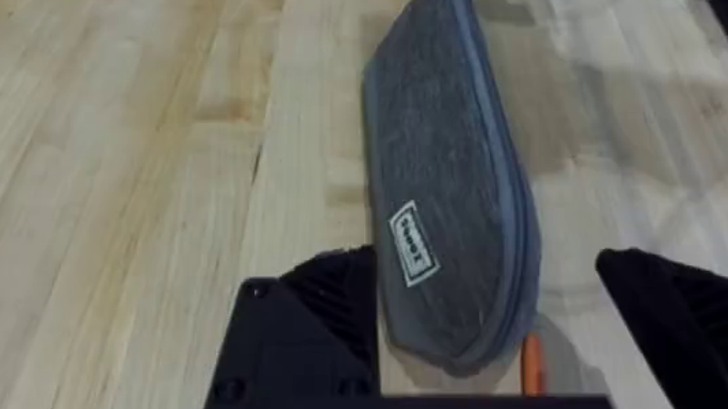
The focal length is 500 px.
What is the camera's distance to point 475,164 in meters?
0.210

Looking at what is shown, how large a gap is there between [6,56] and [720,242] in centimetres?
48.6

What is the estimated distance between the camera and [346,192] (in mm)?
307

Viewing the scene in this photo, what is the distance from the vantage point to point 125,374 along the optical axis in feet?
0.780

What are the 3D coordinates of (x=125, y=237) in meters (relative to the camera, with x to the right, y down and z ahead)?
(-0.132, 0.018, 0.279)

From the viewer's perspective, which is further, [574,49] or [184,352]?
[574,49]

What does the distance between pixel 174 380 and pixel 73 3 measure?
12.04 inches

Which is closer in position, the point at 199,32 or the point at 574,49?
the point at 199,32

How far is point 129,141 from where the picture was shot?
316 mm

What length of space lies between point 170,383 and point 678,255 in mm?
296

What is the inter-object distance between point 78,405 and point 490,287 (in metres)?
0.193

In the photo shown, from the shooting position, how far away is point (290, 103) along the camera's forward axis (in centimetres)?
34.5

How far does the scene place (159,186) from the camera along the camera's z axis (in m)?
0.299

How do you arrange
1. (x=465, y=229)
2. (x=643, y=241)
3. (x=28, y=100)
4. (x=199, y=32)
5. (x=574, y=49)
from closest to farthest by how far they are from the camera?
(x=465, y=229) → (x=643, y=241) → (x=28, y=100) → (x=199, y=32) → (x=574, y=49)

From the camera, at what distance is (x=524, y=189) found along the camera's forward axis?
0.668ft

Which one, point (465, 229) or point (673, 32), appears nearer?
point (465, 229)

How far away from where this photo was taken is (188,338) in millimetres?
249

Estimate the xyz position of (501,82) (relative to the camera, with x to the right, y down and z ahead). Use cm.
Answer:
(10.3, -9.1, 37.3)

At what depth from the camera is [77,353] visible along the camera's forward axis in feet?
0.793

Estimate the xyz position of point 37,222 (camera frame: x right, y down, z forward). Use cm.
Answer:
(-18.0, 1.0, 28.0)

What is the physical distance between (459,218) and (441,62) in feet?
0.285

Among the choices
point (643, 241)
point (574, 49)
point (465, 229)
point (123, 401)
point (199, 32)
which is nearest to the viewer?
point (465, 229)

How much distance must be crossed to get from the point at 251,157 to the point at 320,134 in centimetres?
4.8
